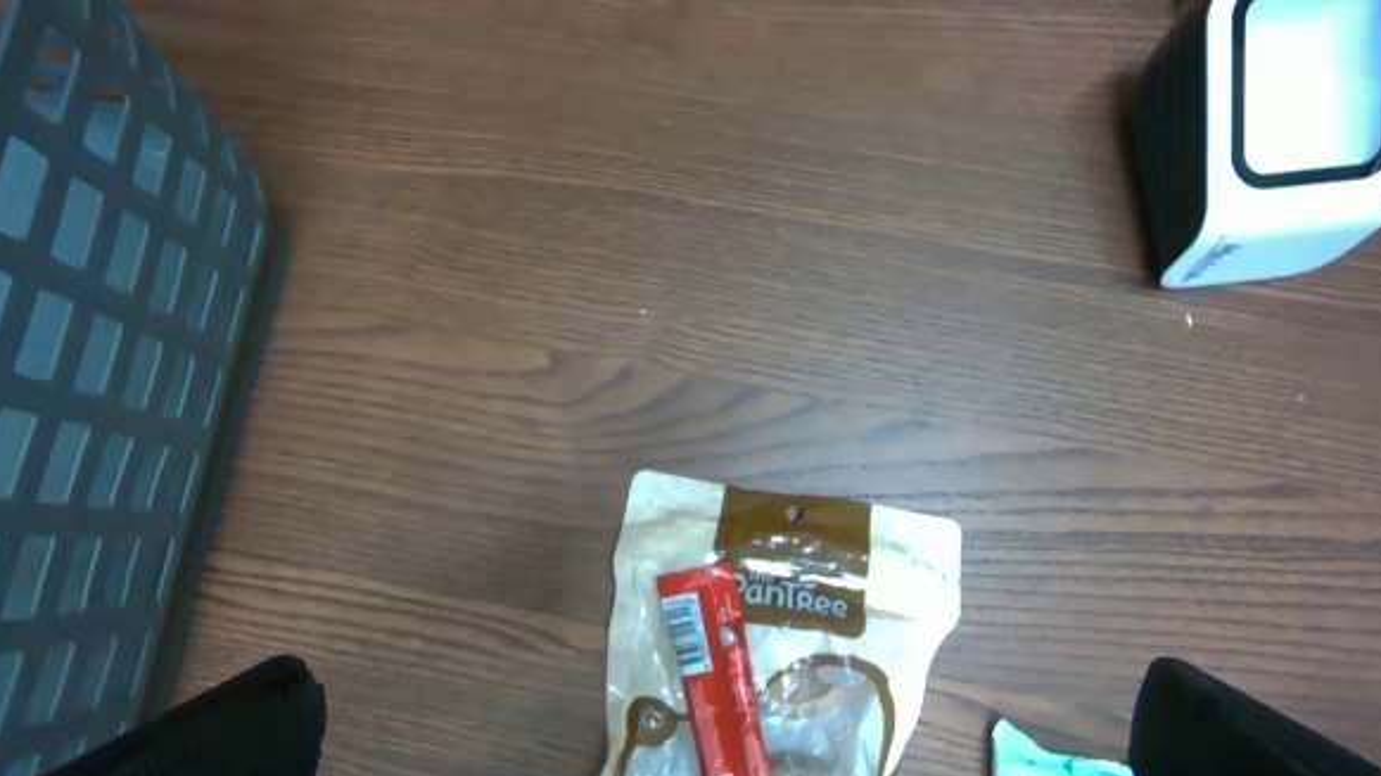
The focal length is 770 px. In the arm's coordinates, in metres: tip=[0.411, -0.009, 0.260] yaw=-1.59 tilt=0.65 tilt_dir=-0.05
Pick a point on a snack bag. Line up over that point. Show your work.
Snack bag: pixel (848, 565)
Spot straight below the gripper: (697, 619)
Error right in the picture ≈ 0.067 m
Error up in the picture ≈ 0.023 m
Picture right, in the arm's axes = (cos(yaw), sin(yaw)) = (cos(-1.59), sin(-1.59)) = (-0.019, -1.000)
Picture up, in the arm's axes = (-sin(yaw), cos(yaw)) = (1.000, -0.019)
Move = error right × picture right + error up × picture up = 0.067 × (-0.019, -1.000) + 0.023 × (1.000, -0.019) = (0.022, -0.067) m
Goal = tip + move = (0.411, -0.009) + (0.022, -0.067) = (0.433, -0.076) m
Length of the move = √(0.022² + (-0.067)²) = 0.071 m
Lined up before the move (within 0.02 m)? 0.071 ≥ 0.02, so no
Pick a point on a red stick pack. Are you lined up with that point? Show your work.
Red stick pack: pixel (701, 594)
Spot straight below the gripper: (697, 619)
Error right in the picture ≈ 0.001 m
Error up in the picture ≈ 0.010 m
Picture right, in the arm's axes = (cos(yaw), sin(yaw)) = (cos(-1.59), sin(-1.59)) = (-0.019, -1.000)
Picture up, in the arm's axes = (-sin(yaw), cos(yaw)) = (1.000, -0.019)
Move = error right × picture right + error up × picture up = 0.001 × (-0.019, -1.000) + 0.010 × (1.000, -0.019) = (0.010, -0.001) m
Goal = tip + move = (0.411, -0.009) + (0.010, -0.001) = (0.421, -0.010) m
Length of the move = √(0.010² + (-0.001)²) = 0.010 m
Lined up (within 0.02 m)? 0.010 < 0.02, so yes
